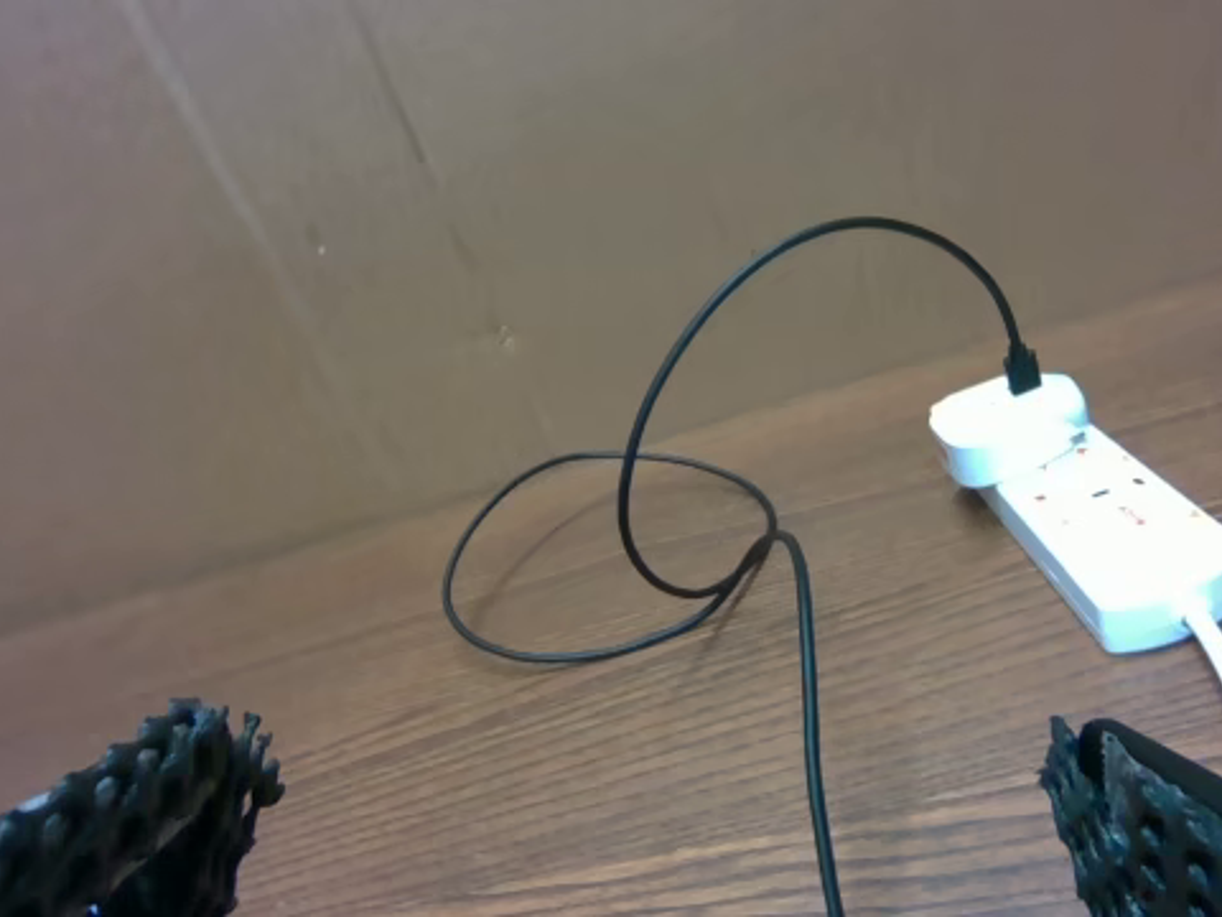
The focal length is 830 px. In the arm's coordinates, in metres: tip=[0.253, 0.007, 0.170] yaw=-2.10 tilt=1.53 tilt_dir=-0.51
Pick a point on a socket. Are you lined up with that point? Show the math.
Socket: pixel (1123, 536)
Going straight down, the gripper lands: below the image
Error right in the image ≈ 0.139 m
Error up in the image ≈ 0.217 m
Image right, in the arm's axes = (cos(yaw), sin(yaw)) = (cos(-2.10), sin(-2.10)) = (-0.505, -0.863)
Image up, in the arm's axes = (-sin(yaw), cos(yaw)) = (0.863, -0.505)
Move = error right · image right + error up · image up = 0.139 · (-0.505, -0.863) + 0.217 · (0.863, -0.505) = (0.117, -0.230) m
Target = tip + move = (0.253, 0.007) + (0.117, -0.230) = (0.370, -0.223) m
Distance to move = √(0.117² + (-0.230)²) = 0.258 m
Lined up (within 0.02 m)? 0.258 ≥ 0.02, so no
